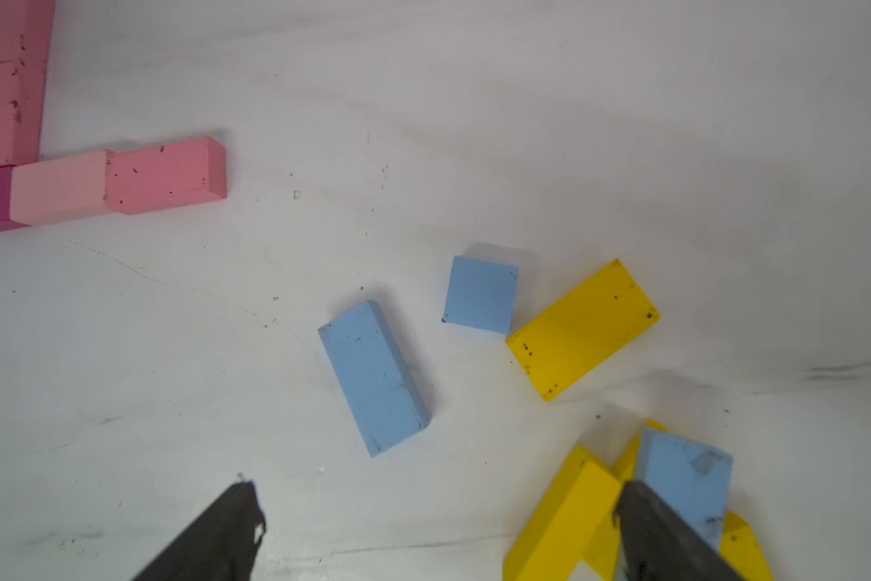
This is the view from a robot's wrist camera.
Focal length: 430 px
Which direction, left or right, should a viewer glance to move from the blue square over to the blue block at column 685, row 476 in this picture?
=> right
If the image is read out row by row starting from the top, is the tilted yellow block at column 560, row 531 reached after the blue square?
=> yes
To lose sight of the blue block at column 685, row 476 as quickly as possible by panning, which way should the camera go, right or left?
=> left
A caption banner slides in from one edge of the photo. From which edge, bottom or top, must it come to cover the blue square before the tilted yellow block at column 560, row 531?
=> top
